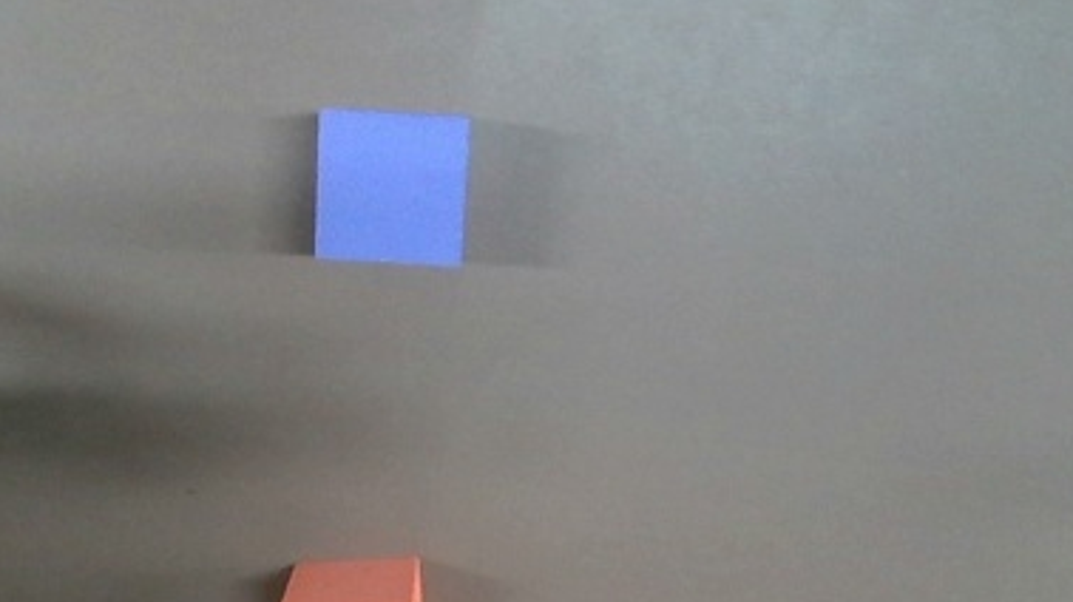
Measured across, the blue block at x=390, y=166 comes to 5.9 cm.
